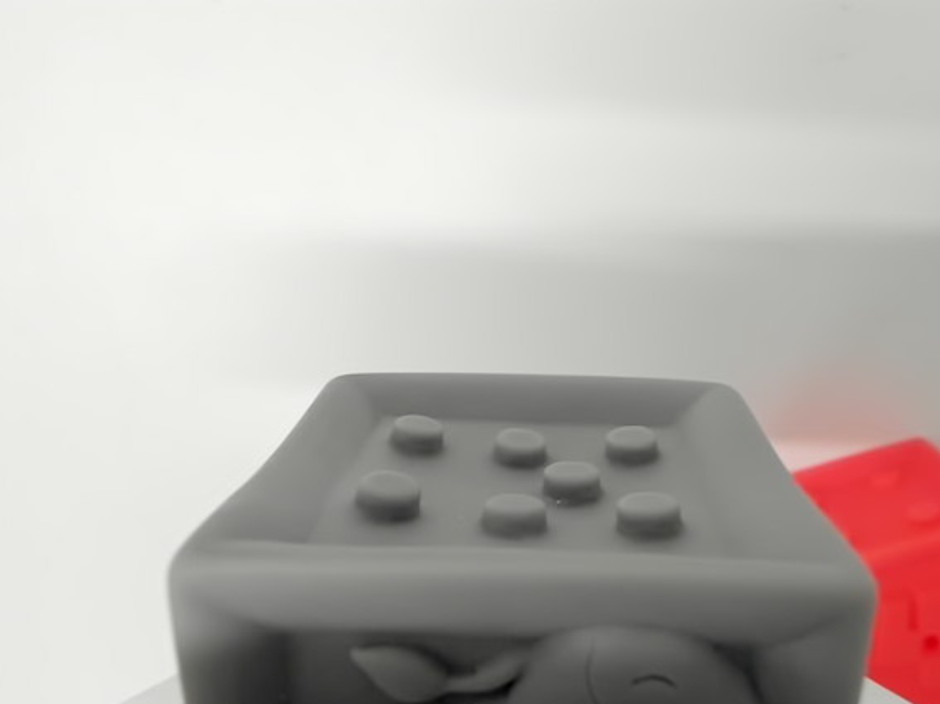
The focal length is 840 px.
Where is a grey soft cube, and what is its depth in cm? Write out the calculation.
Pixel: (484, 583)
Opposite edges: (171, 584), (871, 584)
Apparent size = 871 - 171 = 700 px
True size ≈ 5.8 cm
Depth = focal length × true size / apparent size = 840 × 5.8 / 700 = 7.0 cm
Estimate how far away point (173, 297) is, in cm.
22.5
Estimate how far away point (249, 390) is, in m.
0.23
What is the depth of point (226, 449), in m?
0.24
